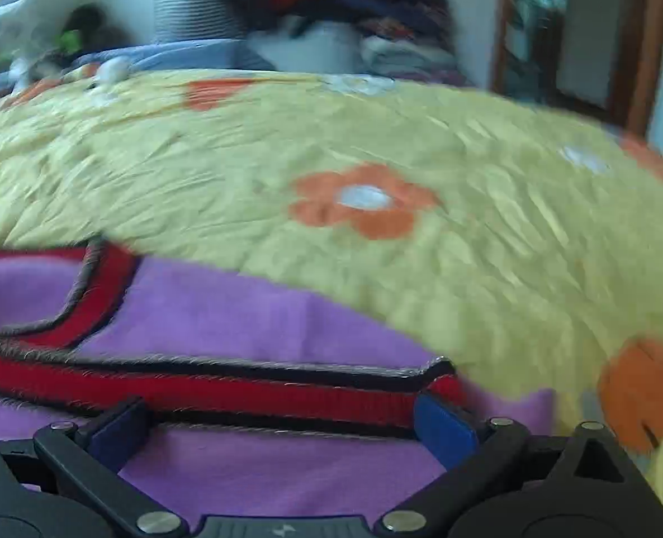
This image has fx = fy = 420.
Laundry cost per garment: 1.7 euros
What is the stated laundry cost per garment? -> The stated laundry cost is 1.7 euros per garment.
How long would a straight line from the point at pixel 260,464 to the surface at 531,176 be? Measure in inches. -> Roughly 12 inches.
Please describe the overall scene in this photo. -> The photo shows a bed with a floral-patterned cover, on which a piece of fabric with striped trim lies in front of a gripper. Further back there are cushions, piled fabrics and some small items, with a wooden-framed doorway or mirror at the right.
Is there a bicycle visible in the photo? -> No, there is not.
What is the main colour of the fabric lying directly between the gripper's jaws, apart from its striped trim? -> The main colour of the fabric is purple.
